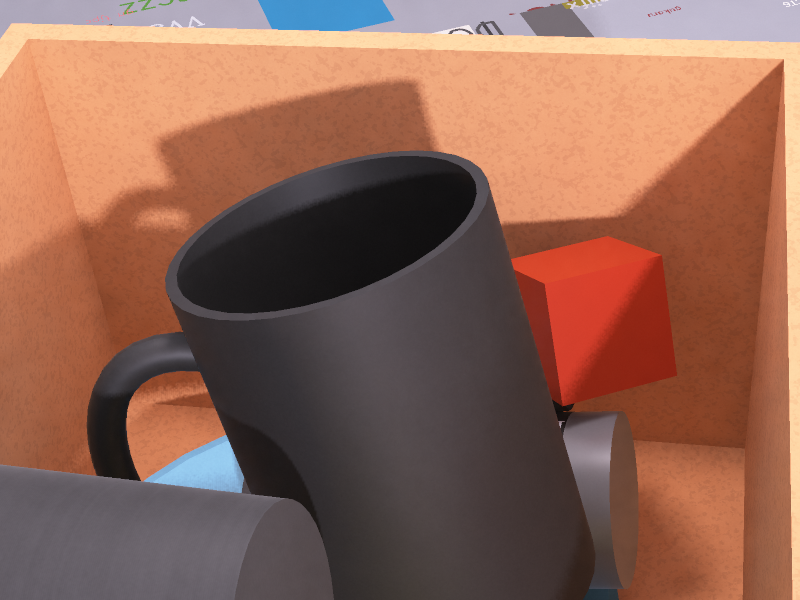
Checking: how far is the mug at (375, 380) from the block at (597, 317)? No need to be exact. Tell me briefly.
A string stretched from the mug at (375, 380) to the block at (597, 317) would measure 5 inches.
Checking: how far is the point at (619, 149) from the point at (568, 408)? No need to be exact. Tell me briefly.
A string stretched from the point at (619, 149) to the point at (568, 408) would measure 3 inches.
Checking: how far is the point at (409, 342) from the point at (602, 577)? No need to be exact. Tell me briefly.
A string stretched from the point at (409, 342) to the point at (602, 577) would measure 6 inches.
